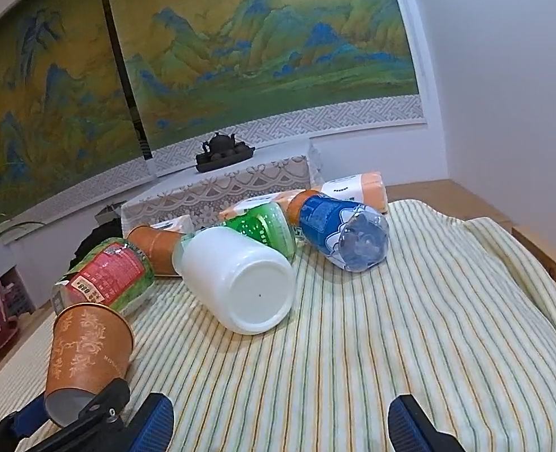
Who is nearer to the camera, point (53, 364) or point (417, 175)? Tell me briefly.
In the depth comparison of point (53, 364) and point (417, 175), the closer one is point (53, 364).
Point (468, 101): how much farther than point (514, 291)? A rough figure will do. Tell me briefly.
Relative to the camera, point (468, 101) is deeper than point (514, 291) by 41 in.
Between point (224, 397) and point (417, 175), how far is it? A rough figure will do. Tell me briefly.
A straight line from point (417, 175) to point (224, 397) would be 71 in long.
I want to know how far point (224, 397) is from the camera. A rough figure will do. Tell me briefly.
From the lens, point (224, 397) is about 8 in away.
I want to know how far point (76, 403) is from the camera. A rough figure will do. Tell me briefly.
The distance between the lens and point (76, 403) is 7 in.
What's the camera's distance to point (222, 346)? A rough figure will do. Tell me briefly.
Point (222, 346) appears at a camera distance of 11 in.
